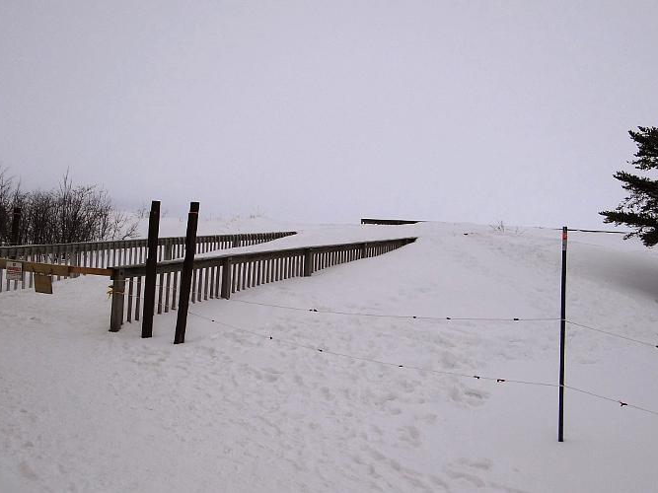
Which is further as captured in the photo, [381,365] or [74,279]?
[74,279]

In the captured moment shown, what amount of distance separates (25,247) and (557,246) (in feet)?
51.5

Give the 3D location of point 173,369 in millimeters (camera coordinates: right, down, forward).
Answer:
(-1938, 1534, 5258)

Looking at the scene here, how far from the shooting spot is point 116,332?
6431 millimetres

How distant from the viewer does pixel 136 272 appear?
6787 millimetres

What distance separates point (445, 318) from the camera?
24.6ft

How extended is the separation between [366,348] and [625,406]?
3.32m

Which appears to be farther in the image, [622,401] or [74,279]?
[74,279]

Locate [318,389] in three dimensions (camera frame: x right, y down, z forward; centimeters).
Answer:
(-12, 170, 489)

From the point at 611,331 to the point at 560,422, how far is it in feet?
15.7

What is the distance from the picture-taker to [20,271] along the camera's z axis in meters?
7.14

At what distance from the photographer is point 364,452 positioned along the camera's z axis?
368 cm

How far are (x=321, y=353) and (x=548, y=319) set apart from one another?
4.79 metres

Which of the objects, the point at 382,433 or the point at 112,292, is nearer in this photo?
the point at 382,433

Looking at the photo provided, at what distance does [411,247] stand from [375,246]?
132cm

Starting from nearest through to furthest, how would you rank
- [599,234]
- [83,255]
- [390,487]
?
[390,487], [83,255], [599,234]

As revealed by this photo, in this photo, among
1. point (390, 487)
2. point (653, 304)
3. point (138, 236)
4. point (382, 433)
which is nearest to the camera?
point (390, 487)

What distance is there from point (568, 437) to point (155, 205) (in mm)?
6168

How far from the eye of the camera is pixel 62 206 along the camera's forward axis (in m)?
16.2

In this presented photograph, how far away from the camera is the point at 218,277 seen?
808 cm

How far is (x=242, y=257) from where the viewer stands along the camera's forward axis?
8507mm

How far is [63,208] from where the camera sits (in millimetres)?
15987

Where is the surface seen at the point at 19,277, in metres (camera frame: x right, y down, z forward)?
(-5.27, 0.53, 7.33)
